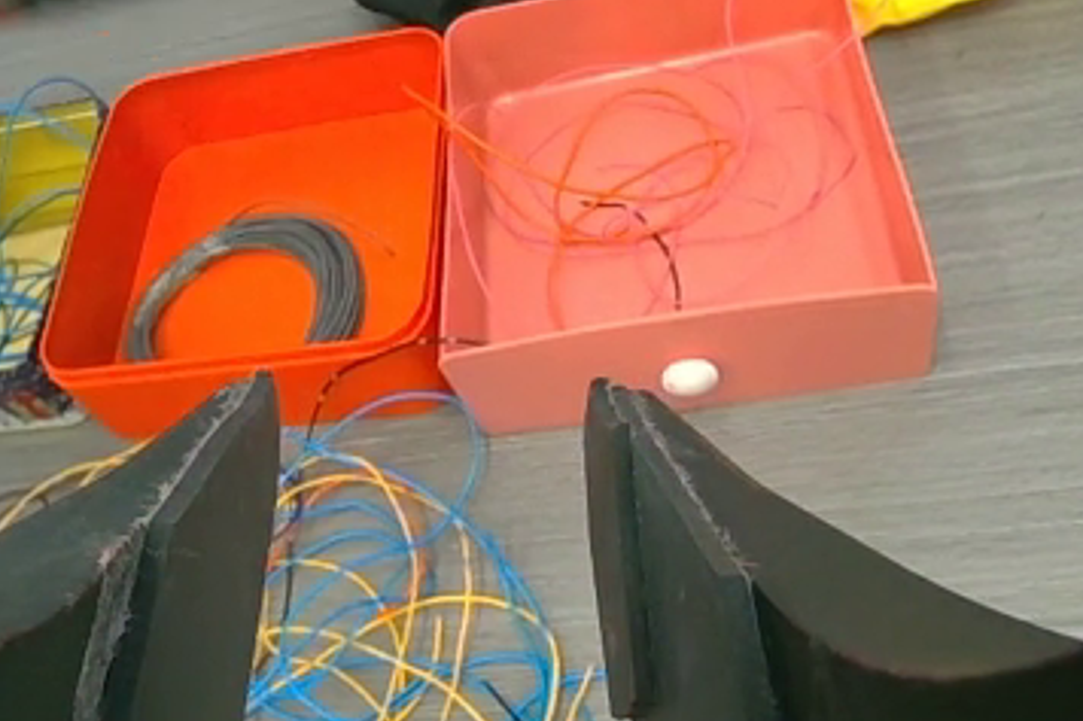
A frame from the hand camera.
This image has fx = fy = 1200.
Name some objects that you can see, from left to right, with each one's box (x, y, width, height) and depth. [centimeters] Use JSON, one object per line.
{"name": "orange bin", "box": [40, 27, 404, 411], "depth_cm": 63.8}
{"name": "gray cable coil", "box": [125, 216, 240, 146], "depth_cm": 58.4}

